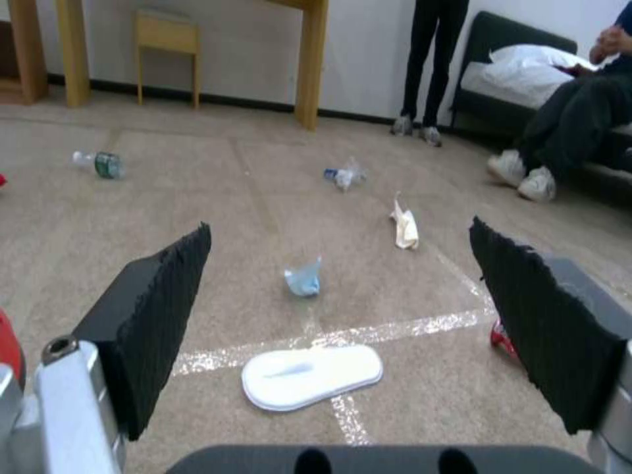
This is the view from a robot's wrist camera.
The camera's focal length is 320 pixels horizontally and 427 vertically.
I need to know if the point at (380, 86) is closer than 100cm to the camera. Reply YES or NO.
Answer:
NO
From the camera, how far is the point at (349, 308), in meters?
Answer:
0.779m
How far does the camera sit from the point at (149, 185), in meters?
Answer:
1.113m
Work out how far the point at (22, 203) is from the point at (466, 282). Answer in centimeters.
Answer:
128.5cm
